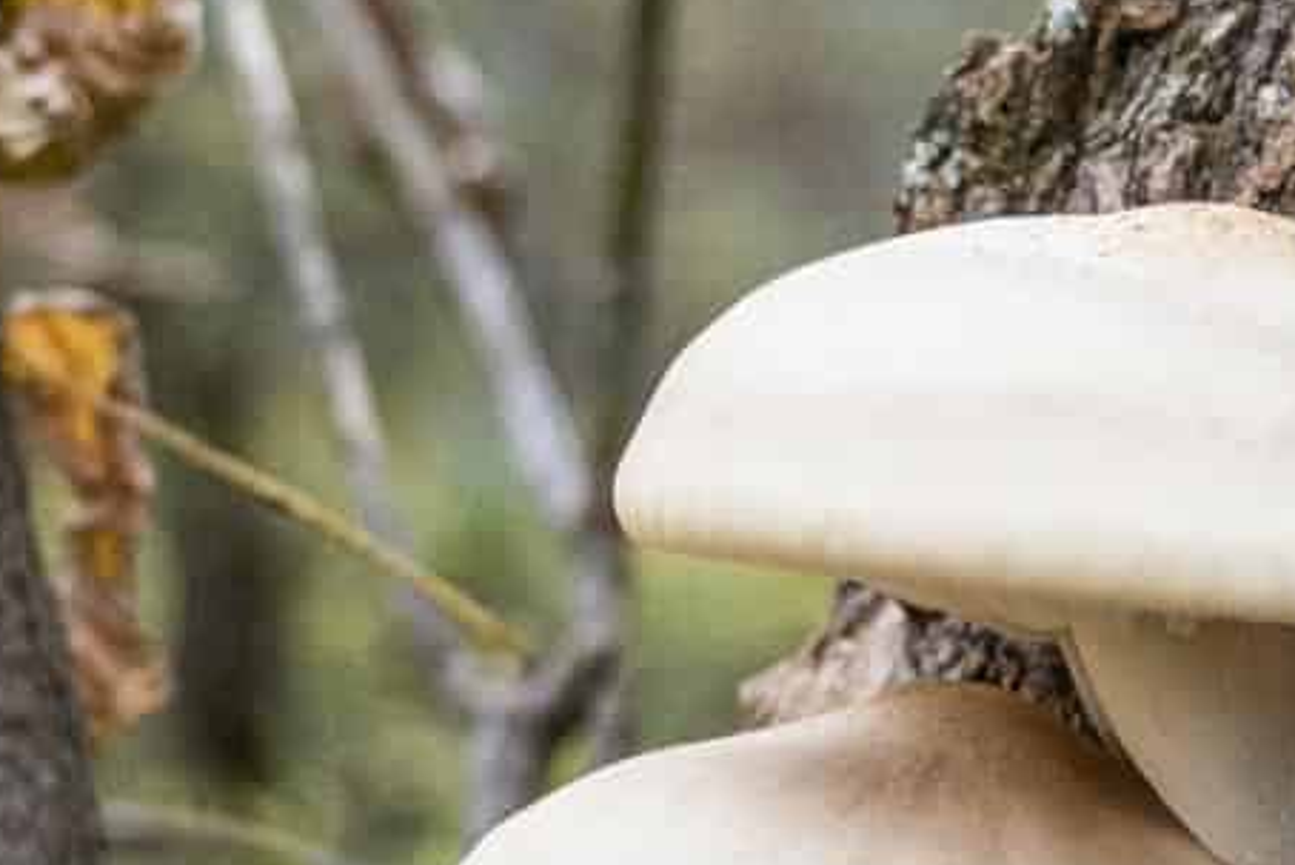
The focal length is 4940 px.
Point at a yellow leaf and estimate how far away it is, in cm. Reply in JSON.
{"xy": [104, 481], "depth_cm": 67.0}
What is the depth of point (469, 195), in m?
0.837
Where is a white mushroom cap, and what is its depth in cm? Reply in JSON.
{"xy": [1105, 423], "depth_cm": 48.4}
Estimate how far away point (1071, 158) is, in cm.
59.1
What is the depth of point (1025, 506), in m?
0.480
